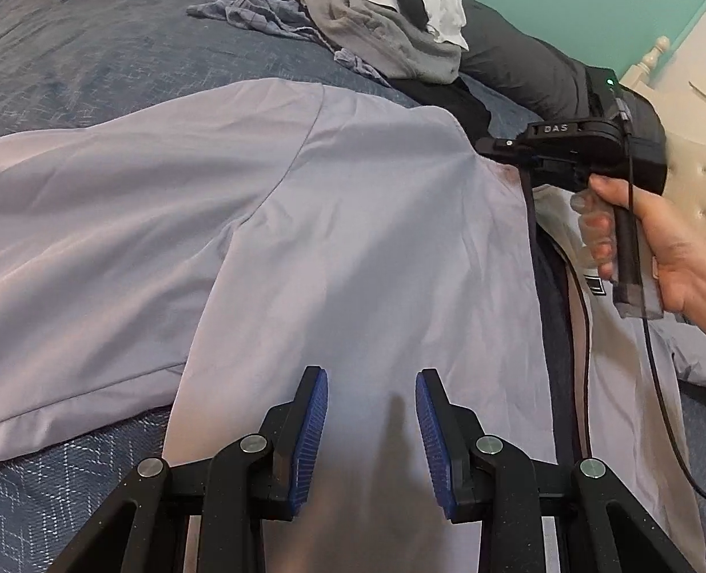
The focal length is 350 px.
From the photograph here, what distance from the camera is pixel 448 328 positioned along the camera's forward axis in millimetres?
196

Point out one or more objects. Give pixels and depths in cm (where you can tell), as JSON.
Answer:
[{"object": "bed", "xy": [55, 65]}, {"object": "pale jacket", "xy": [312, 237], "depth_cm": 18.5}]

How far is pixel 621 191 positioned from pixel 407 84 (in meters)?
0.30

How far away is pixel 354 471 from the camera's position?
5.36 inches

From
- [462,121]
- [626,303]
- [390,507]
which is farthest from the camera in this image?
[462,121]

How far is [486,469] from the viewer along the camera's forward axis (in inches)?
2.87

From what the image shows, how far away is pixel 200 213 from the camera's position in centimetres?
16.5

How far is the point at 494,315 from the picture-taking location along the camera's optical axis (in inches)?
8.65

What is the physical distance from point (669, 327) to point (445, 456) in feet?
1.59

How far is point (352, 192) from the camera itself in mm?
217

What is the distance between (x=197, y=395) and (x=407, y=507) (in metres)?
0.10

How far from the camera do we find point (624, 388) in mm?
229

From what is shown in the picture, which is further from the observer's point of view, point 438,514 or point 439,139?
point 439,139

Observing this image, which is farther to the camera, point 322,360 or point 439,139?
point 439,139

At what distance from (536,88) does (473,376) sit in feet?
2.61

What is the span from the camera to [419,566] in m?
0.12

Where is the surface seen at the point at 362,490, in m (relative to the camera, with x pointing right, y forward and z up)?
(0.003, 0.133, -0.086)

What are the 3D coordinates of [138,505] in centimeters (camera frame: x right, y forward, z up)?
(-4.9, 5.7, -4.9)
